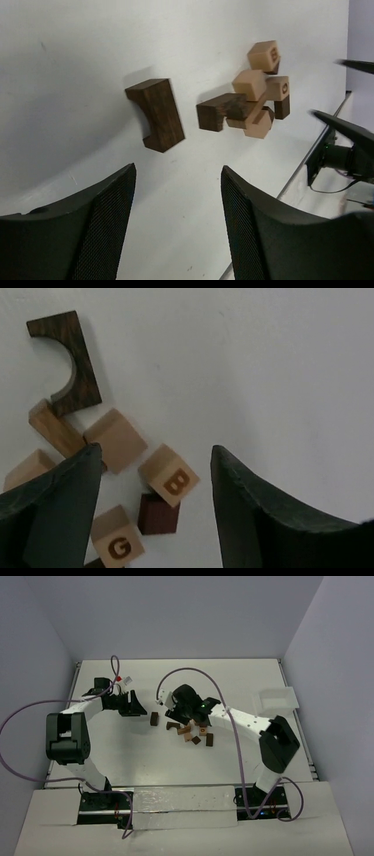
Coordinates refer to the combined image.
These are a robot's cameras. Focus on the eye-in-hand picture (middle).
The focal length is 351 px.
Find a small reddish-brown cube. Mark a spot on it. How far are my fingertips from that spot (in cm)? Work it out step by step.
Where the fingertips would meet: at (154, 451), depth: about 14.9 cm
Small reddish-brown cube: at (158, 514), depth: about 27.3 cm
Ahead = object depth - fingertip depth = 27.3 - 14.9 = 12.4 cm
Right of the fingertips: about -0.1 cm
Down from the fingertips: about 6.4 cm
Total distance = sqrt(ahead^2 + right^2 + down^2) = sqrt(12.4^2 + (-0.1)^2 + 6.4^2) = 14.0 cm
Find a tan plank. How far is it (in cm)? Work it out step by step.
Location: (57, 430)
Edges: (46, 439), (65, 420)
Apparent size = sqrt((65 - 46)^2 + (439 - 420)^2) = 27 px
Real size: about 1.7 cm
Depth = focal length * real size / apparent size = 351 * 1.7 / 27 = 22.1 cm
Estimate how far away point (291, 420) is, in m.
0.317
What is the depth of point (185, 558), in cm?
30.8
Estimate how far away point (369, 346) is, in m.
0.333
